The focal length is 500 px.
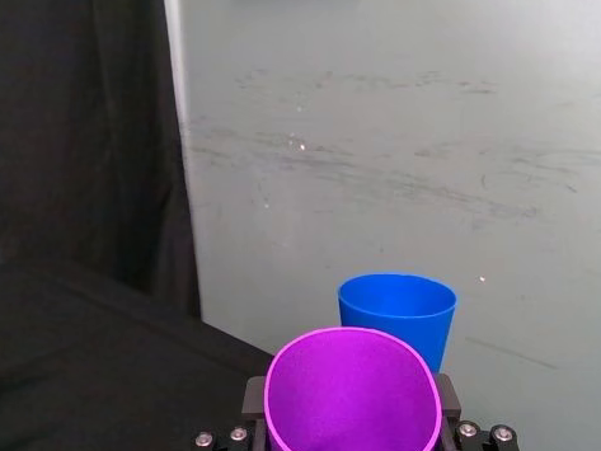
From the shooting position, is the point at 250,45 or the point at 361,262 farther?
the point at 250,45

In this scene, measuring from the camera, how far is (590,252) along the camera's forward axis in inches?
21.87

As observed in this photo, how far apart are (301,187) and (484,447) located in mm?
719

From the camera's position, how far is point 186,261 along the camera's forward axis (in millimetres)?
1080

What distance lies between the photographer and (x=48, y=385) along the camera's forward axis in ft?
1.597

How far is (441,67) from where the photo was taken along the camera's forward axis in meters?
0.633

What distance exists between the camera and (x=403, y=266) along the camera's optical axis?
73.4 cm

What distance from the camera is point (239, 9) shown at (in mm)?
858

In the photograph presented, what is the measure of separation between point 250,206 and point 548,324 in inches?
21.49

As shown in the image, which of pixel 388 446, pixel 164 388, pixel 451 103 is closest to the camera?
pixel 388 446

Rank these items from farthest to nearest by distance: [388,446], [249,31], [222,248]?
[222,248], [249,31], [388,446]

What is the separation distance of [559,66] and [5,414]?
0.651 meters

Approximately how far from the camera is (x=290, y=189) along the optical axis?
0.863 m

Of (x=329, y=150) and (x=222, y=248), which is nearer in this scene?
(x=329, y=150)

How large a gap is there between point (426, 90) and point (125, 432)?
0.526 meters

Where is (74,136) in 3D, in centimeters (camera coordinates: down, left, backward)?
(-15.2, 38.6, -86.1)

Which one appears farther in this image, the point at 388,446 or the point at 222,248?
the point at 222,248

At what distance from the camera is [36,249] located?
0.854 metres

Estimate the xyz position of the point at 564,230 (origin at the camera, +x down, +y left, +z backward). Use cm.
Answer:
(0.6, -30.6, -57.0)

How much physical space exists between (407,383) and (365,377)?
15mm

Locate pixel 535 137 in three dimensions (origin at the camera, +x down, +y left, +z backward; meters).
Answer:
(-0.102, -0.272, -0.572)

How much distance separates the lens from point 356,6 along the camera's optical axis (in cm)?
70.0

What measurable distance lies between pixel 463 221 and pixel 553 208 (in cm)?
11.5
